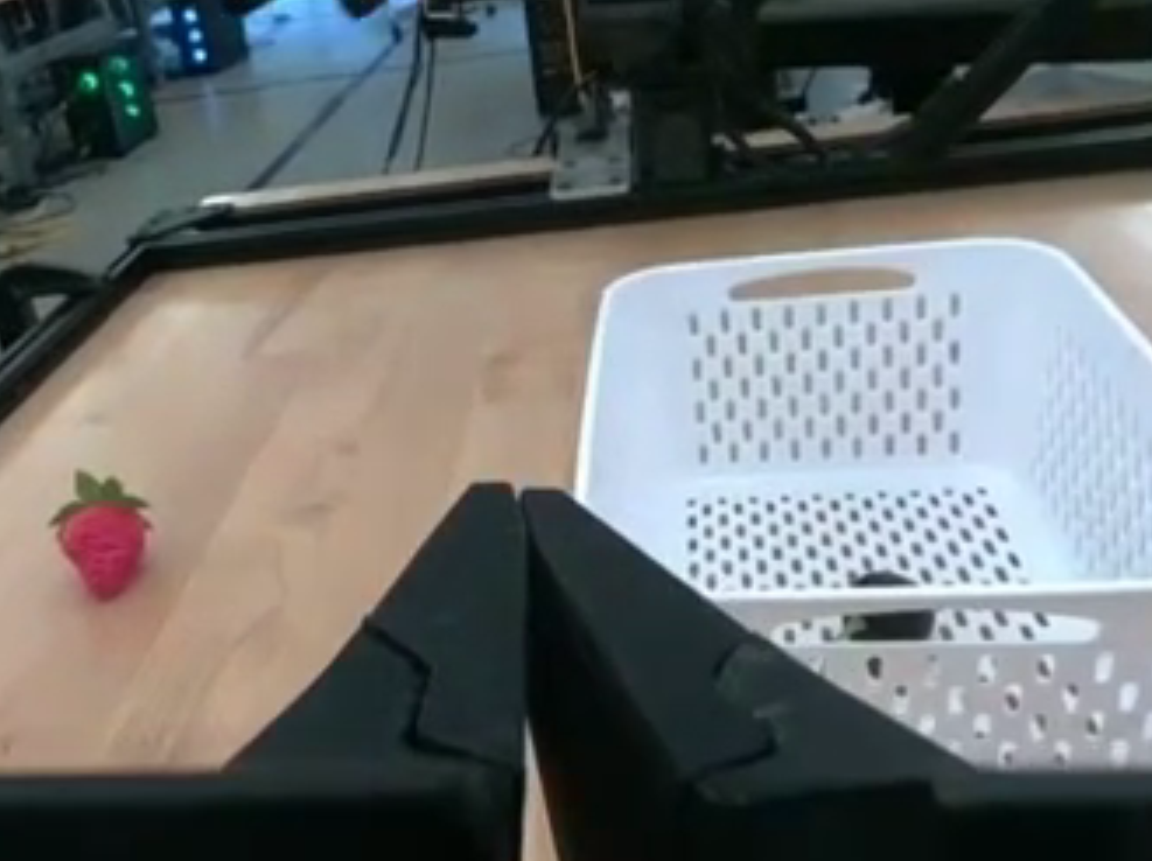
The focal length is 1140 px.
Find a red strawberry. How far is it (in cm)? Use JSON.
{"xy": [103, 526], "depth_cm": 41.6}
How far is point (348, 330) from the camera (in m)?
0.61
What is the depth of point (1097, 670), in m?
0.22
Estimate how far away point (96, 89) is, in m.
4.01
